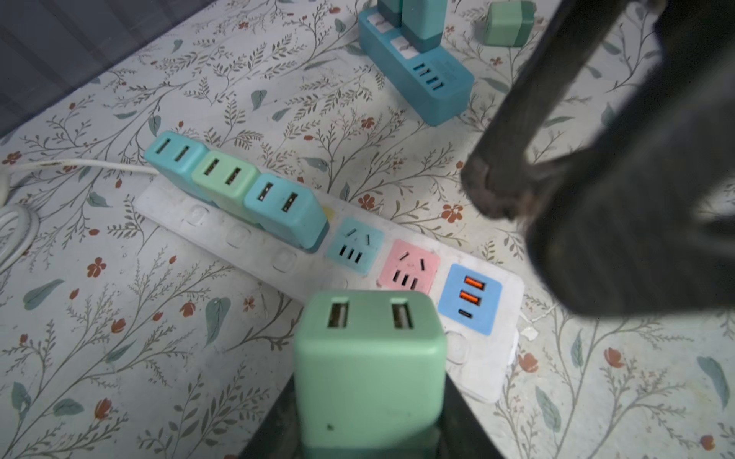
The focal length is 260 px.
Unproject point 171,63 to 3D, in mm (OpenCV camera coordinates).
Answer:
(-254, -201, 333)

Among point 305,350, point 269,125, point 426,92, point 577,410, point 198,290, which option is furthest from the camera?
point 269,125

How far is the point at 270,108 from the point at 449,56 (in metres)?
0.20

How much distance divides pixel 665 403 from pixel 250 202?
0.935ft

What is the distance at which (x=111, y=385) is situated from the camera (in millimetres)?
189

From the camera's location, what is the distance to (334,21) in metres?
0.35

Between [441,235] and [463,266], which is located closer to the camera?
[463,266]

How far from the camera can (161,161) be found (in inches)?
6.63

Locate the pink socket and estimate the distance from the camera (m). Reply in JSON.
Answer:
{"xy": [410, 266], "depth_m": 0.178}

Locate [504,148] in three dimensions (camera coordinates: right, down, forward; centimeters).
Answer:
(3.3, -1.8, 6.3)

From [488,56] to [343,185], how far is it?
22.8cm

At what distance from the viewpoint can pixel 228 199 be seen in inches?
6.26

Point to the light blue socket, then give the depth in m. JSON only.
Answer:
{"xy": [355, 246], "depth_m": 0.186}

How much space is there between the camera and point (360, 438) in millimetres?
70

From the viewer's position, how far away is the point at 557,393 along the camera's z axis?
16.9cm

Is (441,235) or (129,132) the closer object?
(441,235)

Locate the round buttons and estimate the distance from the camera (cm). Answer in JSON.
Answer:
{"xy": [285, 257], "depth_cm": 18.6}

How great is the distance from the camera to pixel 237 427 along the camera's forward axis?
173 millimetres

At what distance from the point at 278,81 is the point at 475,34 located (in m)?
0.25

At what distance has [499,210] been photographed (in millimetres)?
67
